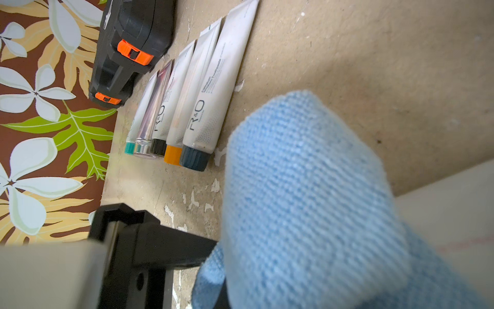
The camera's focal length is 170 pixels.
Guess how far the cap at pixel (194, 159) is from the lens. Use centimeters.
16.7 centimeters
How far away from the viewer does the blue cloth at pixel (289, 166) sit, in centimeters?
5.2 centimeters
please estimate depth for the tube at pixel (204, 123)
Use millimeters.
164 millimeters
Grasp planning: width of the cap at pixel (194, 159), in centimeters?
1.8 centimeters
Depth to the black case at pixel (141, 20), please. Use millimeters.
270 millimeters
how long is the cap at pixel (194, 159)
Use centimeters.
2.6 centimeters
